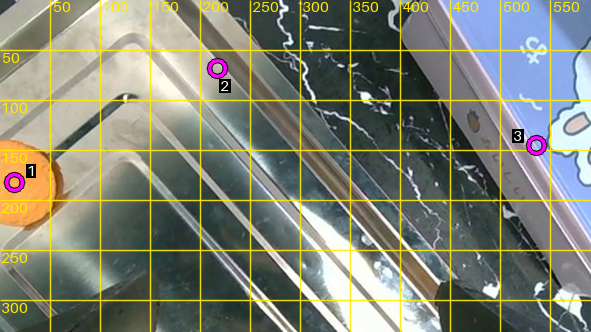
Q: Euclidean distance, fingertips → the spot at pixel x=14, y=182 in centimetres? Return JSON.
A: {"answer_cm": 18.2}
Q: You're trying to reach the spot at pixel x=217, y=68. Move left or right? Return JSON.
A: {"answer": "left"}
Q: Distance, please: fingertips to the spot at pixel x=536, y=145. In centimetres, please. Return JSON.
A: {"answer_cm": 15.0}
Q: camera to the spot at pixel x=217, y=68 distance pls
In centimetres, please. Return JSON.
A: {"answer_cm": 27.0}
